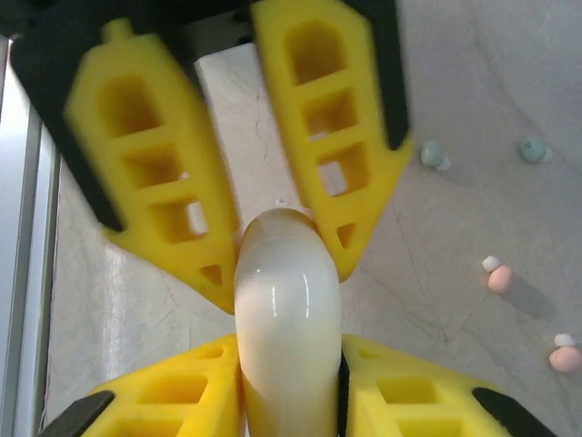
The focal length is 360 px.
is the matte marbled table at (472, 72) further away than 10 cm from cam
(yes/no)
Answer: Yes.
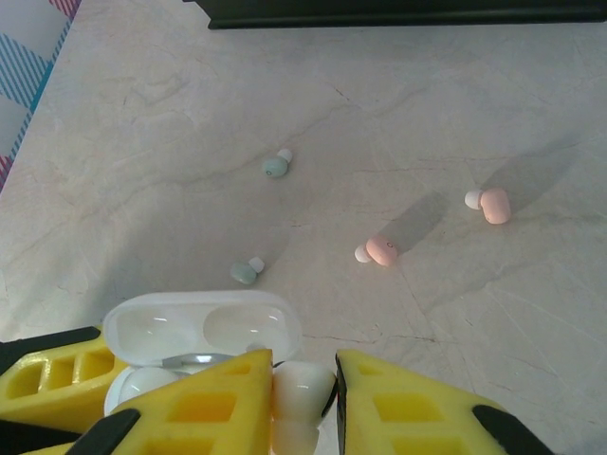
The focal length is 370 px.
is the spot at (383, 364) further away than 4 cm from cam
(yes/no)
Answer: Yes.
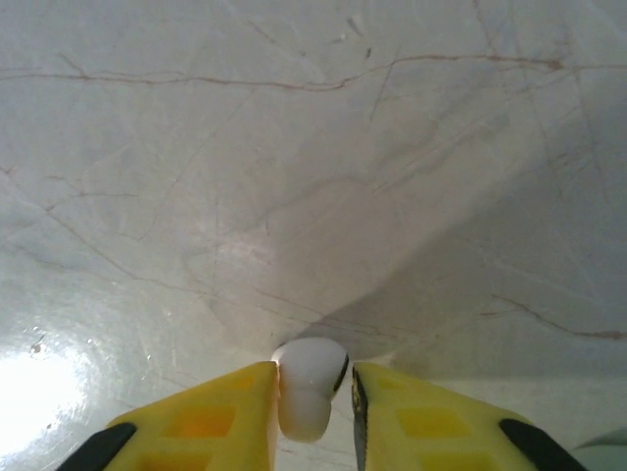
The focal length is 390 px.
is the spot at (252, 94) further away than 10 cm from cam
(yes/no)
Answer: No.
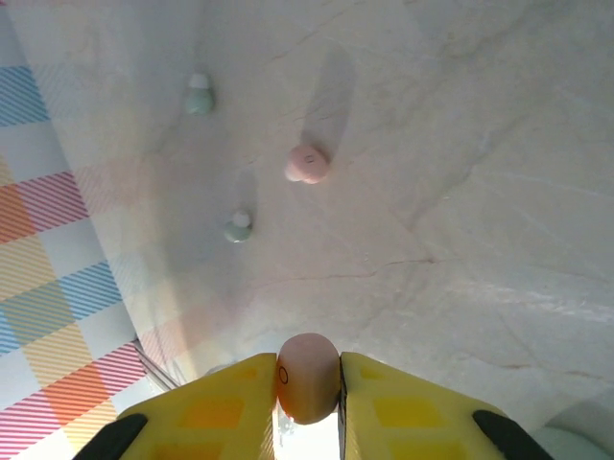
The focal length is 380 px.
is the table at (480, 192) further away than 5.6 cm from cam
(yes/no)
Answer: Yes.
